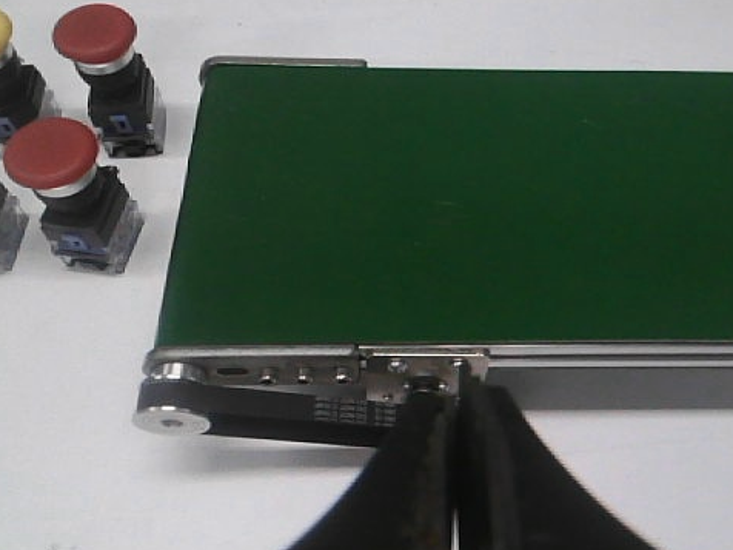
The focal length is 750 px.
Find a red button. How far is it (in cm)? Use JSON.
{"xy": [97, 33], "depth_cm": 36.6}
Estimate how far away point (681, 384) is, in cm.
36.4
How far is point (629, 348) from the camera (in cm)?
30.2
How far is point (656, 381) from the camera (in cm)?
36.4
